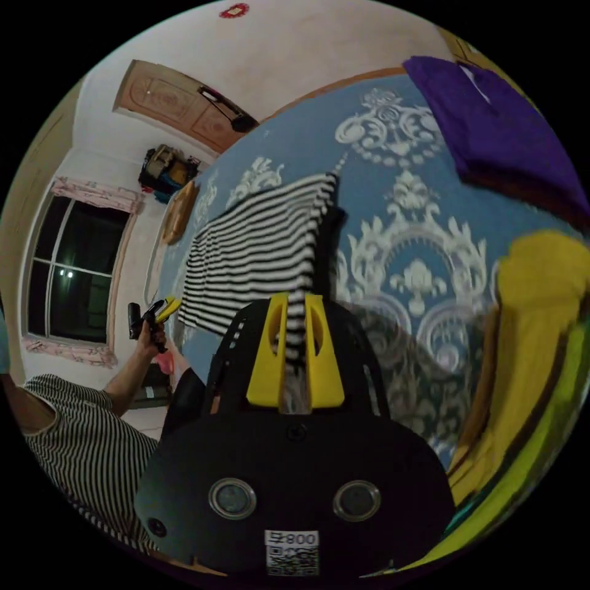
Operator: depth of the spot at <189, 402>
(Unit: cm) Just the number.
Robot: 48.4
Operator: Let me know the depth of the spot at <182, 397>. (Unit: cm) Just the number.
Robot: 49.3
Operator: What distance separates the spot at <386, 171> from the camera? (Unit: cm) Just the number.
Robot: 22.1
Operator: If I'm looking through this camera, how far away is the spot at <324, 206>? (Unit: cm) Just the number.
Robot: 26.2
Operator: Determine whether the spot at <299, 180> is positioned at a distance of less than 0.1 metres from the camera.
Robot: no
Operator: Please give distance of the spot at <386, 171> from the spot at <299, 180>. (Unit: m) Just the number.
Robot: 0.179
